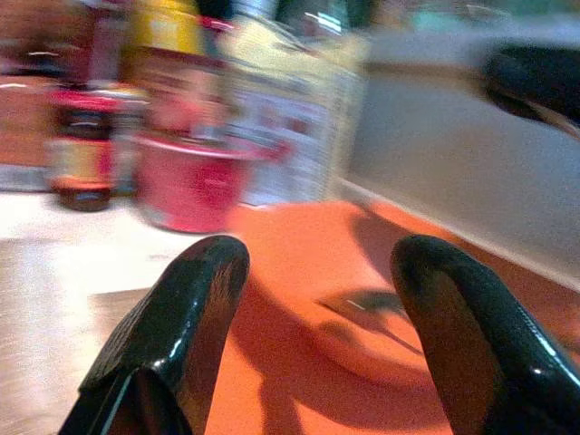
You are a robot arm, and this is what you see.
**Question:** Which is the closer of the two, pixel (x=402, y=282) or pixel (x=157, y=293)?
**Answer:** Pixel (x=157, y=293) is closest.

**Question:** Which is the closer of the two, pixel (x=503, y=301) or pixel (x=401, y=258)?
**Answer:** Pixel (x=503, y=301) is closest.

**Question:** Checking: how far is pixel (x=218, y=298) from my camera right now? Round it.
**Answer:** It's 0.07 m away.

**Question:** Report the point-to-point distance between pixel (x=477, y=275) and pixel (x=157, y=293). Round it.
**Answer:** I get 0.06 m.

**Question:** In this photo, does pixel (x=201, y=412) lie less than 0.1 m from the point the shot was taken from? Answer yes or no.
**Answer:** yes

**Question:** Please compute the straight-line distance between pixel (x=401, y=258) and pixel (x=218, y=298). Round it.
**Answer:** That's roughly 0.05 m.

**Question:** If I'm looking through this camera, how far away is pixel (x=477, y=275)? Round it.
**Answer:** Approximately 0.07 m.

